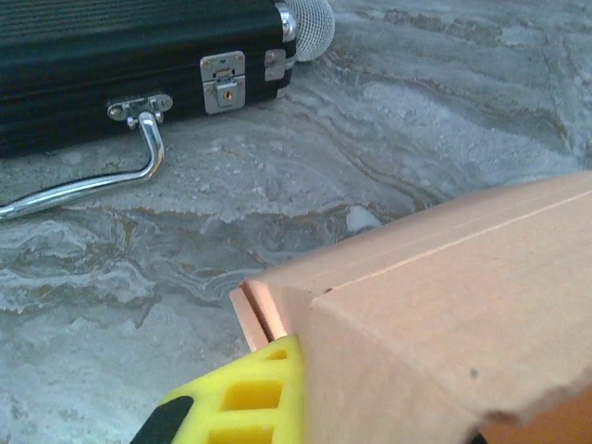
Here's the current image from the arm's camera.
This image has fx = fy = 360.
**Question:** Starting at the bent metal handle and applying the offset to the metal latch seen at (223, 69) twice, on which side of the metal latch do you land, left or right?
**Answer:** right

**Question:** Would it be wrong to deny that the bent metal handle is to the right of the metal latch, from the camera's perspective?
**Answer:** no

